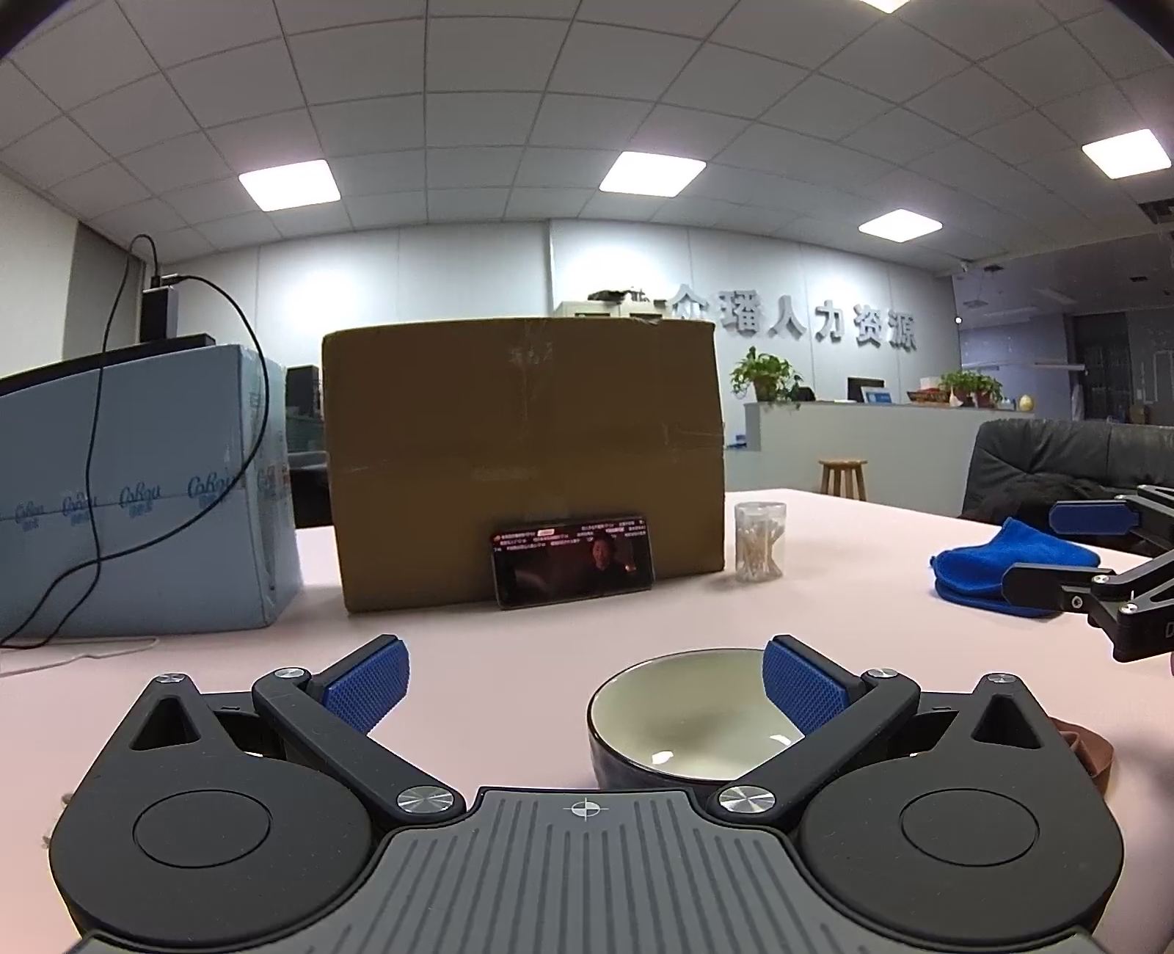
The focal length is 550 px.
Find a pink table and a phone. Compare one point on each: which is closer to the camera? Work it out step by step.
Pink table: at (514, 646), depth: about 42.7 cm
Phone: at (573, 560), depth: about 54.2 cm
Depths: 42.7 < 54.2
Closer to the camera: pink table
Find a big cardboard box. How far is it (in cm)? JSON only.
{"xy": [522, 456], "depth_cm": 54.0}
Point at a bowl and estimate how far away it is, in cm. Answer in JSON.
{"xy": [687, 723], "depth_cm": 24.6}
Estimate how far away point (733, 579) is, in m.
0.572
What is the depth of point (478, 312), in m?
4.062
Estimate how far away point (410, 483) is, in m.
0.514
